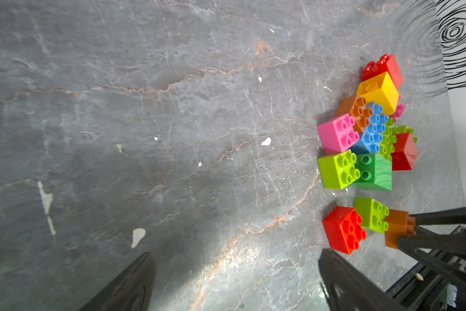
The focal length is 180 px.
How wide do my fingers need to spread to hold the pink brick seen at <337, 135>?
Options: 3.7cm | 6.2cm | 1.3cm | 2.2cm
3.7cm
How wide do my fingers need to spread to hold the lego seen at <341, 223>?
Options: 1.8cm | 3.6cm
3.6cm
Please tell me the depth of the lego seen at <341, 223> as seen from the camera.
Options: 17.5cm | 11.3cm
17.5cm
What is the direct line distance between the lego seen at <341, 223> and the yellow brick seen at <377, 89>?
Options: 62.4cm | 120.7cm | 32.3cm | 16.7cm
16.7cm
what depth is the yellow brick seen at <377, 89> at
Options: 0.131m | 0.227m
0.227m
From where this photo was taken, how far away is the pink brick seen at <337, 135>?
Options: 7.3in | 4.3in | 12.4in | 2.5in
7.3in
